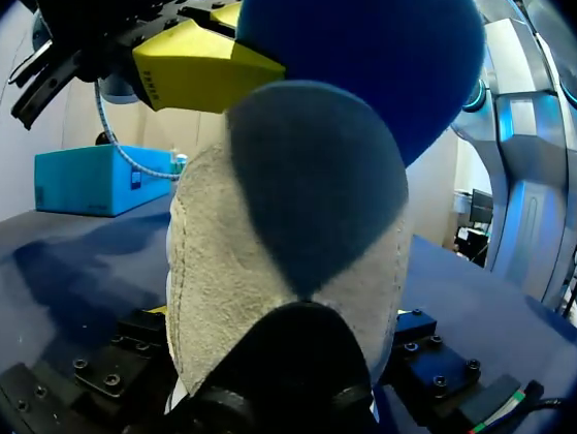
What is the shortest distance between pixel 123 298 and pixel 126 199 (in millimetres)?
335

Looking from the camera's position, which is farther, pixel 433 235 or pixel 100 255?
pixel 433 235

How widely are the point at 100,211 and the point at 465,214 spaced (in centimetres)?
320.9

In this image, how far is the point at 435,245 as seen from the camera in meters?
0.371

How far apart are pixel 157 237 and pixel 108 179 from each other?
182mm

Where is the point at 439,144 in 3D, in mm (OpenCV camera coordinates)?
(1838, -875, 2083)

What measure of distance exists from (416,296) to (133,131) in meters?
2.922

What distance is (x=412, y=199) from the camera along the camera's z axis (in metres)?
2.235

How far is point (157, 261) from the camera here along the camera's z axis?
0.658 ft

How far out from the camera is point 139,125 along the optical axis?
81.73 inches

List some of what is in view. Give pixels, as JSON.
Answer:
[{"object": "teal shoebox", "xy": [81, 183]}, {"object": "shoe", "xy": [291, 274]}, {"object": "dark blue insole", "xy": [364, 36]}, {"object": "dark table", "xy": [43, 264]}]

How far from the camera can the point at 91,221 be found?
277 mm

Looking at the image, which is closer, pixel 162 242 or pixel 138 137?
pixel 162 242

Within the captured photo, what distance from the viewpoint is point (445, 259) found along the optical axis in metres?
0.293

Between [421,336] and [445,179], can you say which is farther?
[445,179]

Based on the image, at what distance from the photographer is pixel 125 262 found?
181 mm

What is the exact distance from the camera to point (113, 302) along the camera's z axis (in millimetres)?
119

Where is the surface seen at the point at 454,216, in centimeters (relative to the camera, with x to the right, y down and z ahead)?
(217.3, -0.7, 224.7)
